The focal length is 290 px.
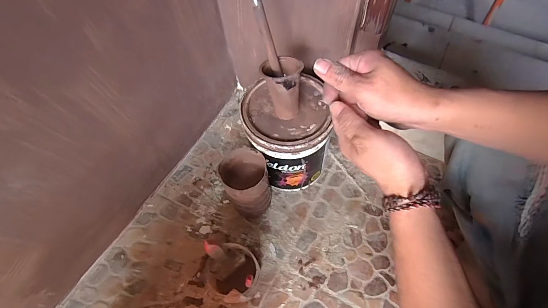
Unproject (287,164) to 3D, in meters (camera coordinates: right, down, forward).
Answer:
(0.028, 0.020, 0.559)

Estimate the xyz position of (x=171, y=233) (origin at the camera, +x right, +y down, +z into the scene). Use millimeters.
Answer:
(-221, 173, 647)

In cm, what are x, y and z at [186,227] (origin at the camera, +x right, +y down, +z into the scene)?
(-18.9, 16.0, 65.0)

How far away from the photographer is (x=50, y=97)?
0.421 metres

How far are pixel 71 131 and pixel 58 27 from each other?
153 mm

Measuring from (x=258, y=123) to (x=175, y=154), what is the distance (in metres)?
0.267

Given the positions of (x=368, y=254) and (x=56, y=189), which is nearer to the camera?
(x=56, y=189)

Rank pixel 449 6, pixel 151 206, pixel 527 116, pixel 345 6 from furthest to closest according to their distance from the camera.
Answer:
1. pixel 449 6
2. pixel 151 206
3. pixel 345 6
4. pixel 527 116

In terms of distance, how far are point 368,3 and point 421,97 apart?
32.0 cm

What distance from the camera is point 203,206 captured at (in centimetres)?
67.0

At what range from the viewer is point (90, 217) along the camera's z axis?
574 millimetres

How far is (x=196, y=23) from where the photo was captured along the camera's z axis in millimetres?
606

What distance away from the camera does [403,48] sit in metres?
0.830

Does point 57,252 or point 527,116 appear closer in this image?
point 527,116

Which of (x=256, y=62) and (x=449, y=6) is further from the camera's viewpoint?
(x=449, y=6)

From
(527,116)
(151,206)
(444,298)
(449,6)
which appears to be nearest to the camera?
(444,298)

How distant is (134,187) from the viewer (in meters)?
0.640

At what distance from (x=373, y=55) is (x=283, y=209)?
0.443 metres

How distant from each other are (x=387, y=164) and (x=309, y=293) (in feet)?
1.330

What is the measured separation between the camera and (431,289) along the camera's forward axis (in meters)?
0.228

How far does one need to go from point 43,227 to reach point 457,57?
1.051 meters

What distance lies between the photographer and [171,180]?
710 mm

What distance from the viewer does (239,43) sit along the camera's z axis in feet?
2.250
